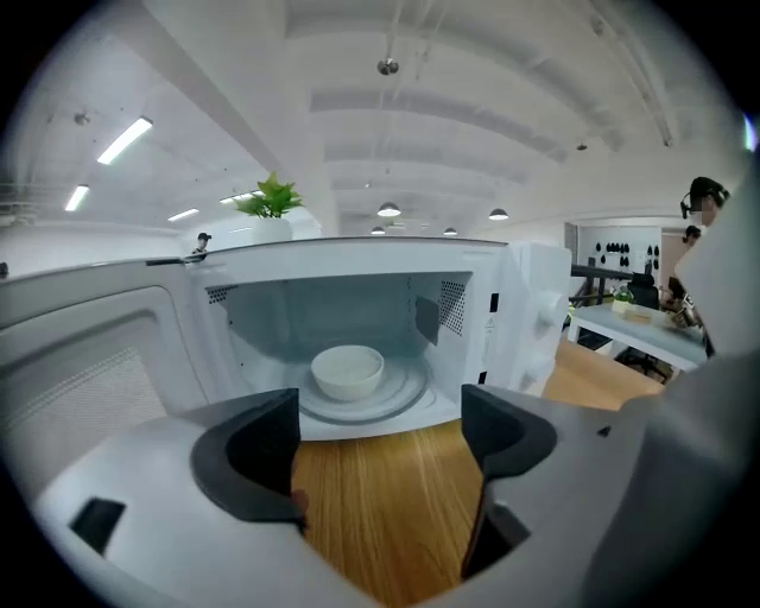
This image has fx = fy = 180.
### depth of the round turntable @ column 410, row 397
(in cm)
23.4cm

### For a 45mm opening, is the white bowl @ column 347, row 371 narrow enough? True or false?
false

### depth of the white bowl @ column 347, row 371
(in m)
0.233m

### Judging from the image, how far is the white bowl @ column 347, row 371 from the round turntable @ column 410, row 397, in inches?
3.8in

